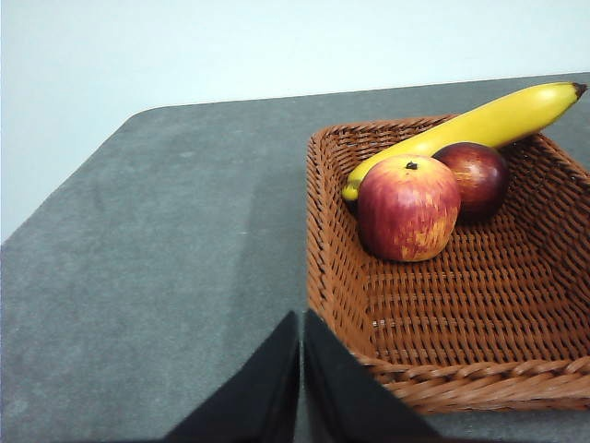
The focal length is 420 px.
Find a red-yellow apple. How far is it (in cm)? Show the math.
Location: (408, 193)
Opposite edges: (409, 155), (409, 260)
Size in the image = 260 - 155 = 105 px
Physical size ~ 7.3 cm
Depth = focal length * physical size / size in the image = 420 * 7.3 / 105 = 29.2 cm
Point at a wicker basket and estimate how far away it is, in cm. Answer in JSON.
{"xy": [480, 327], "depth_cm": 25.4}
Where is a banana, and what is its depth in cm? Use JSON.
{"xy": [519, 114], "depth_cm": 32.7}
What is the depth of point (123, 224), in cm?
39.7
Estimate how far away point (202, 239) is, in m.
0.367
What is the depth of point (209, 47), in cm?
65.0
